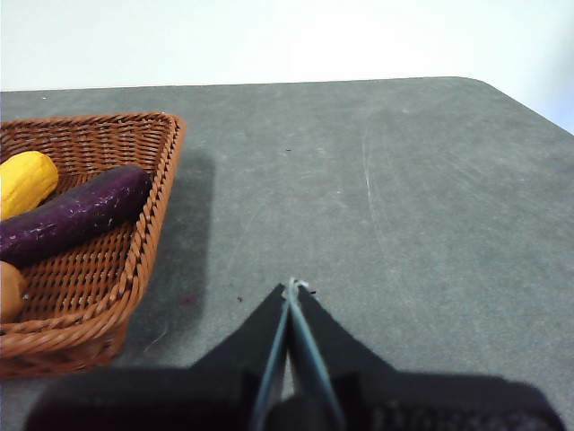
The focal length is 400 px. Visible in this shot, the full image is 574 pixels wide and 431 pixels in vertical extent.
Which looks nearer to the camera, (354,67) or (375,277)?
(375,277)

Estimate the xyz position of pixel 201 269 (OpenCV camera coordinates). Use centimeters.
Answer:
(-7.2, 4.3, 31.4)

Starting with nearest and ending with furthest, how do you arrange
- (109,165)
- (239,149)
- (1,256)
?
(1,256), (109,165), (239,149)

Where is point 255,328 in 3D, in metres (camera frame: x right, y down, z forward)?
(-0.009, 0.027, 0.095)

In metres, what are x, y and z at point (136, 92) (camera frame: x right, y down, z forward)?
(-0.258, -0.200, 0.665)

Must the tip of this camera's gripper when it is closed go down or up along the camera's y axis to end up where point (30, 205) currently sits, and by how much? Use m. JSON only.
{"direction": "up", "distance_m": 0.033}

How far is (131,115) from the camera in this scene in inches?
15.77

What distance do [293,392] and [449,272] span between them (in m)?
0.158

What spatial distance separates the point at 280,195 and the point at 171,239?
11.6cm

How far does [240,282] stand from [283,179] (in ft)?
0.522

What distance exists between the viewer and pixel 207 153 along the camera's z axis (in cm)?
48.0

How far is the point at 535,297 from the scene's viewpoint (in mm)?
292

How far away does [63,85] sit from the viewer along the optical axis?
2.207 feet

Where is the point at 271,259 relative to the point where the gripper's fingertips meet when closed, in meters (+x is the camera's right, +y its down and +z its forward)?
(-0.018, 0.010, 0.192)

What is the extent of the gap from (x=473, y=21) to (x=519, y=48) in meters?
0.104

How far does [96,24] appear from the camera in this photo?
24.54 inches

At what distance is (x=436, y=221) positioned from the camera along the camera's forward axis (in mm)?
369

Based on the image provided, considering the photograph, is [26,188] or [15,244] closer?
[15,244]

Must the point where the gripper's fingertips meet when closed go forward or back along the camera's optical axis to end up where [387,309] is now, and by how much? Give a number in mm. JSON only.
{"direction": "forward", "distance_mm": 149}

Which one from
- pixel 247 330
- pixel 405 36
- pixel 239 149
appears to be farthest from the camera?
pixel 405 36

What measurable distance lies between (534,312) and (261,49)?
1.834 ft

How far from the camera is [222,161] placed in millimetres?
465

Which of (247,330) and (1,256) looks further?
(1,256)

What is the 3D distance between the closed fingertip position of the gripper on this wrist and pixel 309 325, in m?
0.037

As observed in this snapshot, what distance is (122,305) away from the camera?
20.2 cm

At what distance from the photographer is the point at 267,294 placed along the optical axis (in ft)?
0.963
